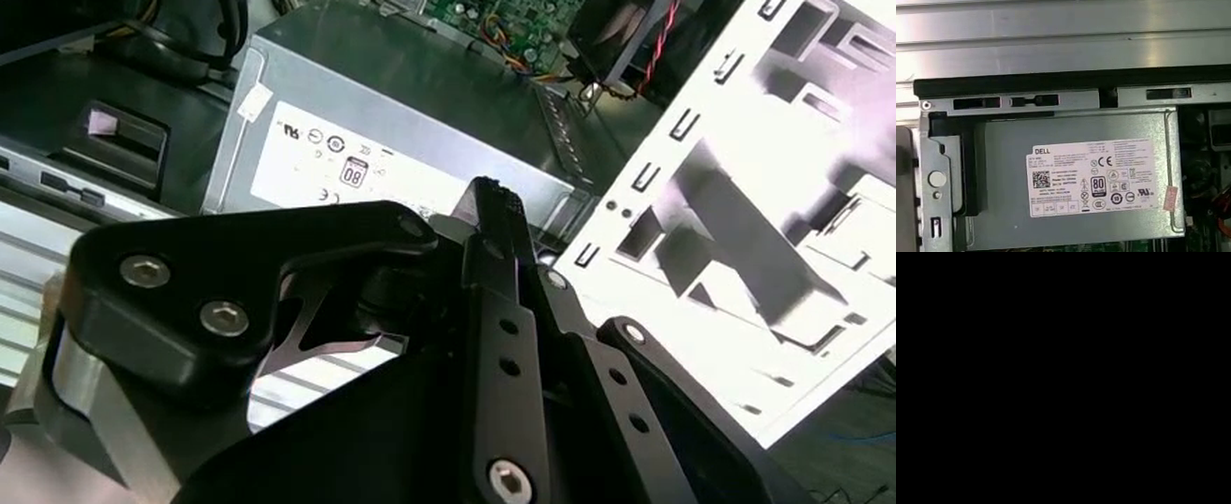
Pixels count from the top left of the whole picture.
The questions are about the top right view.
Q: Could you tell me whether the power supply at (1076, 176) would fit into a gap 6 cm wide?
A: Nope.
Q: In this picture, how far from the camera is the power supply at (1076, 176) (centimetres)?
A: That's 22.2 cm.
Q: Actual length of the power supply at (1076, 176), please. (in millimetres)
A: Maybe 120 mm.
